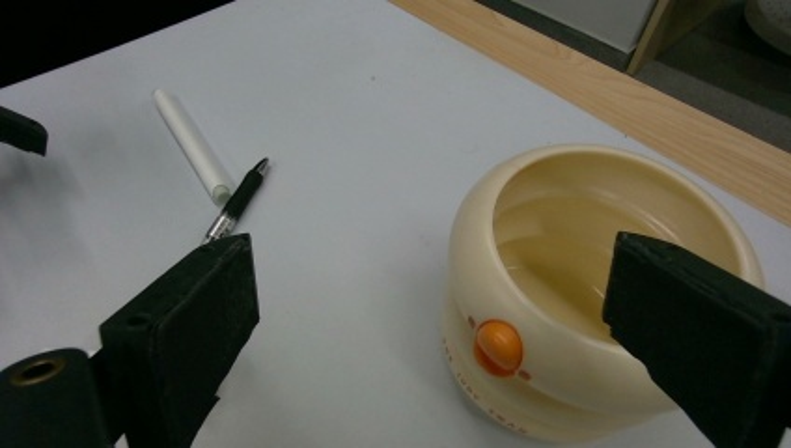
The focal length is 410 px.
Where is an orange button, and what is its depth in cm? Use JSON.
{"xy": [499, 342], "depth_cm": 12.3}
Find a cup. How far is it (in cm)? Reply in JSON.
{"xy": [545, 372], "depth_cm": 12.2}
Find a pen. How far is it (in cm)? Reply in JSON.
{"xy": [234, 208], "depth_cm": 26.4}
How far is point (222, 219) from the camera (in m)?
0.26
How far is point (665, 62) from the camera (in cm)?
128.8
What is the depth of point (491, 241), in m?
0.14
